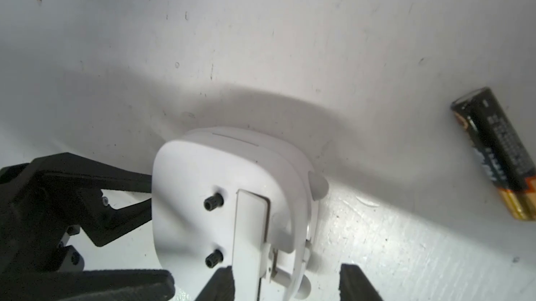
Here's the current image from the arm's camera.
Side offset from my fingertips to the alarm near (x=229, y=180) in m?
Left 0.020 meters.

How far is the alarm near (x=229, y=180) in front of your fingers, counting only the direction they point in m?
0.029 meters.

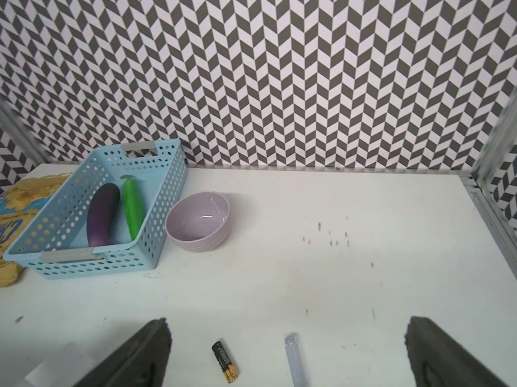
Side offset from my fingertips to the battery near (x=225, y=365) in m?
Left 0.054 meters.

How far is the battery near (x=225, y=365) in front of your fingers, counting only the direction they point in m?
0.124 meters.

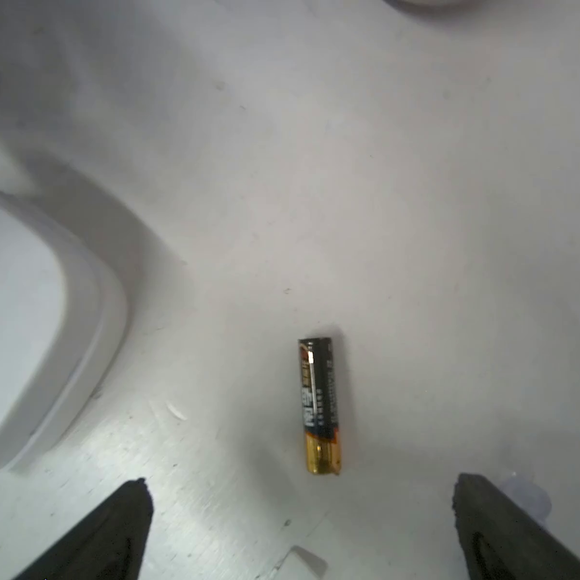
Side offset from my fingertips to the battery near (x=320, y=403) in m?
Right 0.016 meters.

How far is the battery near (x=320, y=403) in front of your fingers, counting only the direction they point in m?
0.035 meters.

